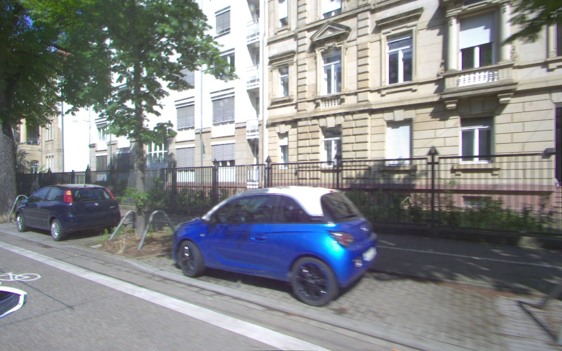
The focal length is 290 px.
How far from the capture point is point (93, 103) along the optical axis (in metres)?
6.35

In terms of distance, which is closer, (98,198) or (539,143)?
(98,198)

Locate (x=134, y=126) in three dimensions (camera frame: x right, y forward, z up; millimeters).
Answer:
(-3579, 6990, 1279)

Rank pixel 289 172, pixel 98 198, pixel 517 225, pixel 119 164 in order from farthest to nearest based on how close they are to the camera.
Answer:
pixel 119 164 > pixel 289 172 > pixel 98 198 > pixel 517 225

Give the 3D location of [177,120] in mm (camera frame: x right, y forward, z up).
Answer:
(-7874, 21747, 4409)

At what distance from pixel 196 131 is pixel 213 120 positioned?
159cm

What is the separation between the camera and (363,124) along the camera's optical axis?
13.9m

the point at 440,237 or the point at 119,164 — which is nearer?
the point at 440,237

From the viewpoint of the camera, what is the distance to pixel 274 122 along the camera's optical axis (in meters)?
16.8

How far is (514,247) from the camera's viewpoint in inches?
243

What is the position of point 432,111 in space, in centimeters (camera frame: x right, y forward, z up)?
(655, 1246, 292)

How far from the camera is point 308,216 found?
3995 mm

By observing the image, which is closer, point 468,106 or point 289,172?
point 468,106

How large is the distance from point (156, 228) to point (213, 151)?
38.6 ft

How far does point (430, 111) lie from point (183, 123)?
16.5 meters

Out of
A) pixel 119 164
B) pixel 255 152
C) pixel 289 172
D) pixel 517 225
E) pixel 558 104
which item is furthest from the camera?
pixel 119 164

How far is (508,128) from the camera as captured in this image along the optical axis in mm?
11078

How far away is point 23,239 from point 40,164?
34.8m

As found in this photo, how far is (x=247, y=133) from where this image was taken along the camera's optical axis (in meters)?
18.0

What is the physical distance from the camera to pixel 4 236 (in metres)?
8.43

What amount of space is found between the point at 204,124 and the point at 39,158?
28.2m

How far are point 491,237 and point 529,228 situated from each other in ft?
3.03

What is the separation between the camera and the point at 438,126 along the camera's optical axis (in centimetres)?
1234
